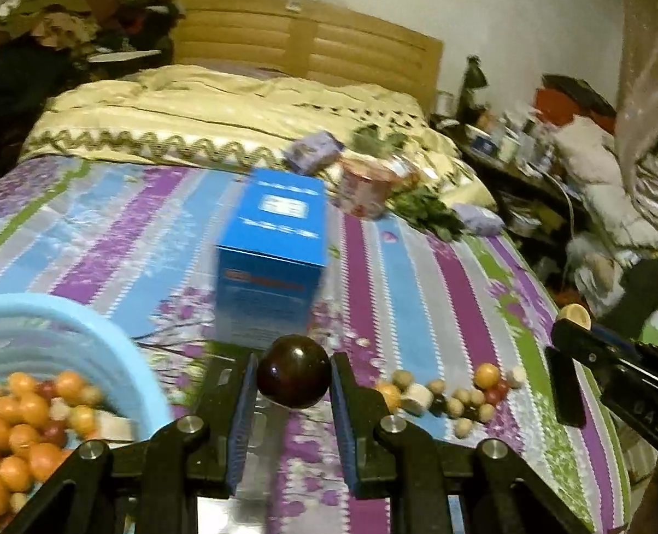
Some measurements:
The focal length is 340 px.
Say the depth of the striped bedspread at [412, 289]. I need it in cm. Just the number. 56.9
What's the distance to the spot at [201, 24] from the camera position? I need it in cm. Just the number. 134.4
Which is at less depth: the spot at [385, 130] or the spot at [225, 303]? spot at [225, 303]
